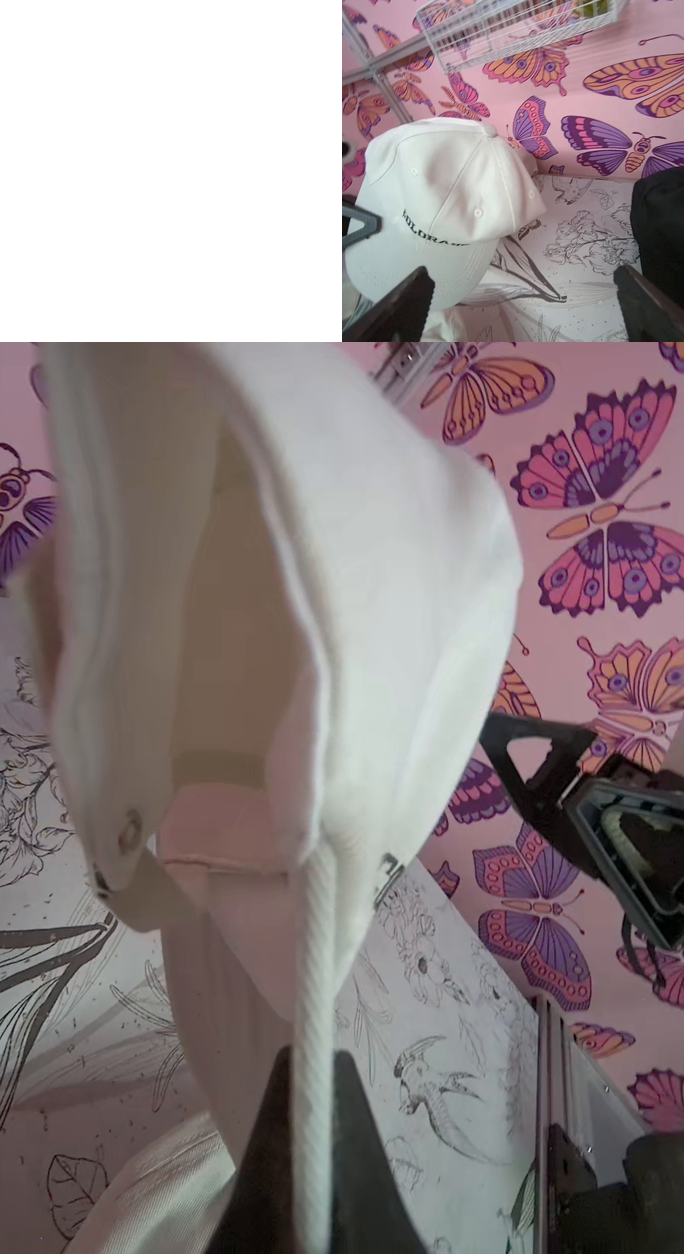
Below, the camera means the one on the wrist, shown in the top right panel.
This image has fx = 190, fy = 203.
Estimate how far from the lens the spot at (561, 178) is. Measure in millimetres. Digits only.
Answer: 527
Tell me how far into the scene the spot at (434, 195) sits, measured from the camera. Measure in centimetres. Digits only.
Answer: 17.5
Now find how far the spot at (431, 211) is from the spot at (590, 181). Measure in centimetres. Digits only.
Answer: 41.3
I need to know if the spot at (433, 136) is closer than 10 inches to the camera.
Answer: Yes
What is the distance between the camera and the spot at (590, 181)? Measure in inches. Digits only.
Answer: 19.1
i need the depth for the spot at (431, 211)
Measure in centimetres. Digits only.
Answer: 17.5
